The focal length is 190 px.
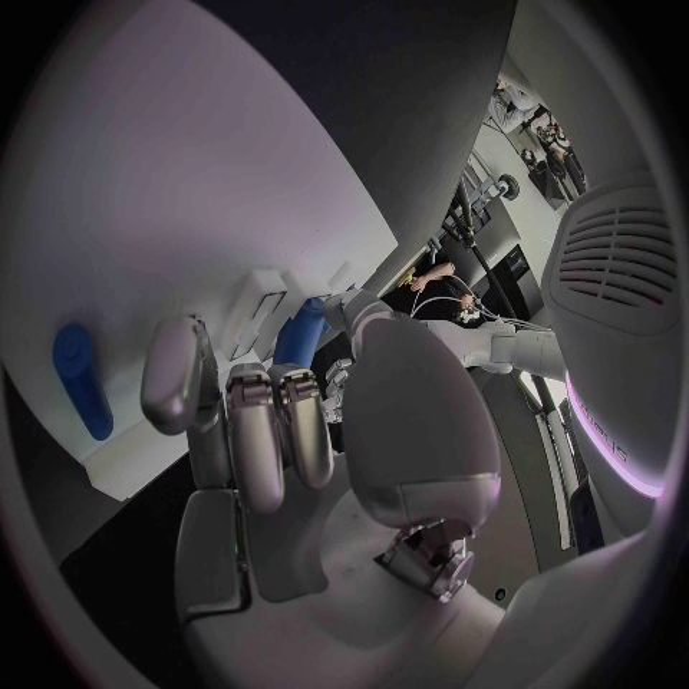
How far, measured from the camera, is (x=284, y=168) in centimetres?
5.9

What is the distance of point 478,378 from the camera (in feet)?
7.28

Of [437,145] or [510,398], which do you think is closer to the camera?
[437,145]

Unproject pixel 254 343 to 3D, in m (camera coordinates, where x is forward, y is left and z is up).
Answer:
(0.131, 0.061, 0.000)

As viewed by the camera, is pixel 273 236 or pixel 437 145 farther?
pixel 437 145

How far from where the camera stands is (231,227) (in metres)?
0.06

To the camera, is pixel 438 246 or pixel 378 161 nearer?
pixel 378 161

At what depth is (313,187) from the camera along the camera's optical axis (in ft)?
0.26

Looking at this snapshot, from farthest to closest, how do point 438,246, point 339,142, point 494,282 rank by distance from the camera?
point 438,246, point 494,282, point 339,142

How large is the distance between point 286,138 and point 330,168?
0.102 ft

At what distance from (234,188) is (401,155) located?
11.4 cm

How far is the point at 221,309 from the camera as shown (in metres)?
0.10

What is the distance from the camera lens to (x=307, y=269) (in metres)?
0.14

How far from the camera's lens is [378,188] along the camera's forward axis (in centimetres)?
12.1

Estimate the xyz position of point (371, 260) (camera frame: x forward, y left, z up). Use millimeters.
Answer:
(252, -43, 91)

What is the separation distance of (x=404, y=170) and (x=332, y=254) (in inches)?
3.21

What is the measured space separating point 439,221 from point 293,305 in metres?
0.54

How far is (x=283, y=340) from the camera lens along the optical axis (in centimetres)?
13.6

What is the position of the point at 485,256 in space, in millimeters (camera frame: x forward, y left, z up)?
(1091, -1045, 502)

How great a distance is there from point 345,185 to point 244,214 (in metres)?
0.06

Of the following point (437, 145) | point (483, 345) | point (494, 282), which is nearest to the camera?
point (437, 145)

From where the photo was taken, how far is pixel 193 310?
0.250 feet

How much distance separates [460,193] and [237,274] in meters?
0.86
